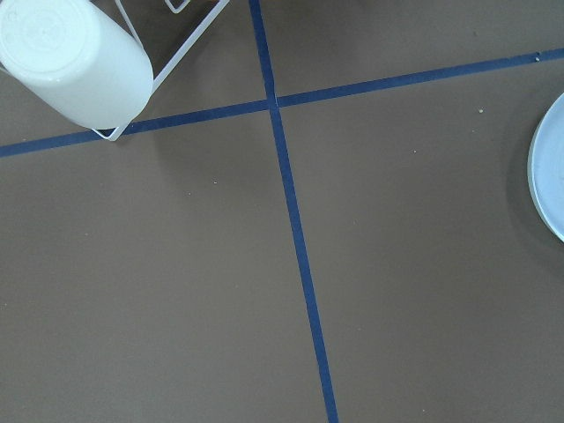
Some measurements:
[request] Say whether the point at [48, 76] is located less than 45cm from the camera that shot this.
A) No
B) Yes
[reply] B
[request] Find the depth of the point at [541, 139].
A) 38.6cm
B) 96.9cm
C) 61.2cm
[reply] A
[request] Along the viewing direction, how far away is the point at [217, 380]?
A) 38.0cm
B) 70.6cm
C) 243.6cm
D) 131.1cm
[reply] A
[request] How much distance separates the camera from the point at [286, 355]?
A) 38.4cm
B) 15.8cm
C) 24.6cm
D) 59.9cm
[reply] A
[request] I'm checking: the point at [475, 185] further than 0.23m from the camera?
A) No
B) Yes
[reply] B
